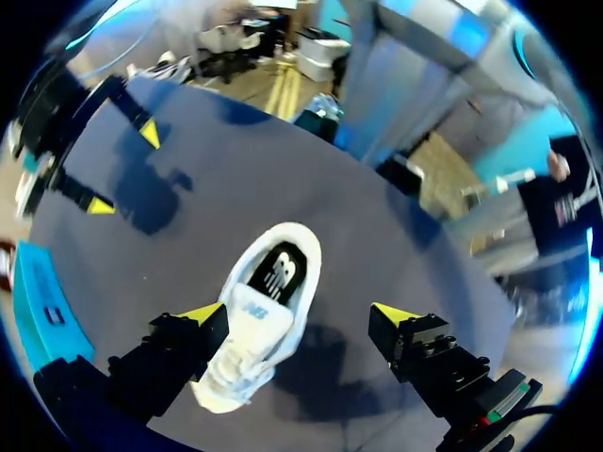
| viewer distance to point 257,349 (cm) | 17.7 |
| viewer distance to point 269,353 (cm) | 17.9 |
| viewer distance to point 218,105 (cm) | 36.5 |
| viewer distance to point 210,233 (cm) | 28.9 |
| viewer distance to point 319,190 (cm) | 33.3 |
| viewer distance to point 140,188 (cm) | 29.1 |
